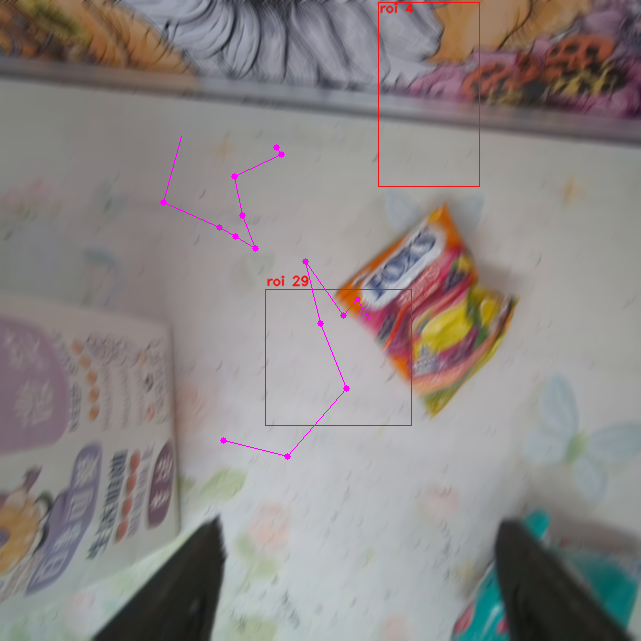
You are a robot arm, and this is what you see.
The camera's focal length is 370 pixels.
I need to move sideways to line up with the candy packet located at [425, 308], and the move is 7 centimetres to the right.
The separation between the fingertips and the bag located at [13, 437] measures 21 centimetres.
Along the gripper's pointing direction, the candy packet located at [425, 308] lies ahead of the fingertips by 25 centimetres.
